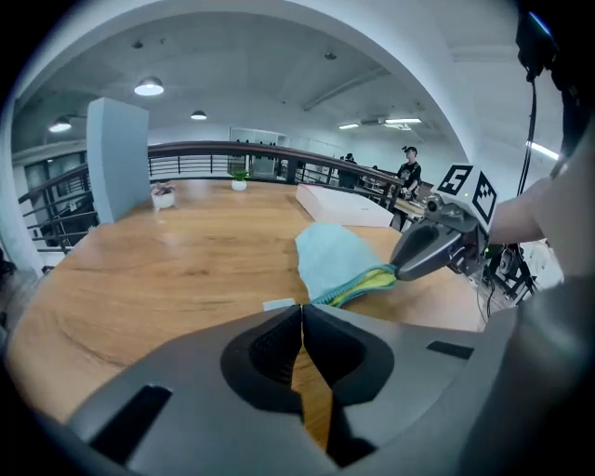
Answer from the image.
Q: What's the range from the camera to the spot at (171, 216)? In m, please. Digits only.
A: 0.295
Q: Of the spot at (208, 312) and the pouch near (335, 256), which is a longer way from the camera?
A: pouch near (335, 256)
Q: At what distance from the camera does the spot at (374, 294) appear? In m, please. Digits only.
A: 0.201
